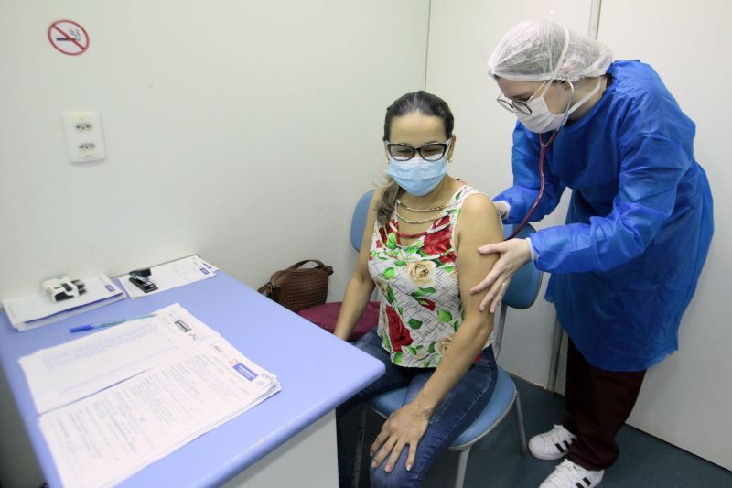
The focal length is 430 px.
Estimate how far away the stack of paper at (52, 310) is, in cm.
113.8
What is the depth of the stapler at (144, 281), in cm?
128.5
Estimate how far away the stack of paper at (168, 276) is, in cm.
136.6
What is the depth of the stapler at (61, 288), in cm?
117.8
